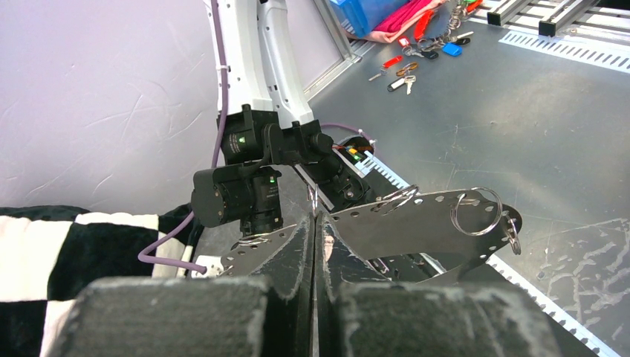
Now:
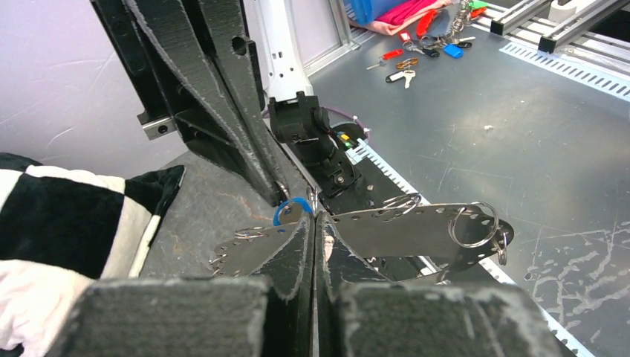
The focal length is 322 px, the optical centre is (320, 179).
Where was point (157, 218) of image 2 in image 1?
[190, 248]
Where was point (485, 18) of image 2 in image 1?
[482, 10]
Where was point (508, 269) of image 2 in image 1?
[521, 268]
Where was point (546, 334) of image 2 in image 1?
on the gripper
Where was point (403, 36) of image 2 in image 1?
[402, 41]
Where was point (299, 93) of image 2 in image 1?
[294, 123]
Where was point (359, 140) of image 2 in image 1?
[367, 152]
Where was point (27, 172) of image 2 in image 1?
[76, 221]
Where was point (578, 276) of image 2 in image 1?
[595, 270]
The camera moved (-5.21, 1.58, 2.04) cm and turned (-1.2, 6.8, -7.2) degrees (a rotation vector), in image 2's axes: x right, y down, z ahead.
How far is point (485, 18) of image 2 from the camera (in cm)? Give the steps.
Match in image 1: (482, 10)
Lens distortion: small
With the camera's turn undone = (482, 10) rotated by (1.2, -6.8, 7.2) degrees = (457, 29)
Shift in x = 457 - 485 = -28 px
Pixels from centre = 457 - 320 = 137 px
Depth = (focal length · move right - pixels from centre · move ahead) / shift = (322 · (-5.21) - 137 · 2.04) / (-28) = (-1677.62 - 279.48) / (-28) = -1957.1 / (-28) = 69.9 cm
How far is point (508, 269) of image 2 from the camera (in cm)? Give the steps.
Match in image 1: (521, 268)
Lens distortion: small
With the camera's turn undone = (521, 268) rotated by (1.2, -6.8, 7.2) degrees = (459, 276)
Shift in x = 459 - 508 = -49 px
Pixels from centre = 459 - 320 = 139 px
Depth = (focal length · move right - pixels from centre · move ahead) / shift = (322 · (-5.21) - 139 · 2.04) / (-49) = (-1677.62 - 283.56) / (-49) = -1961.18 / (-49) = 40.0 cm
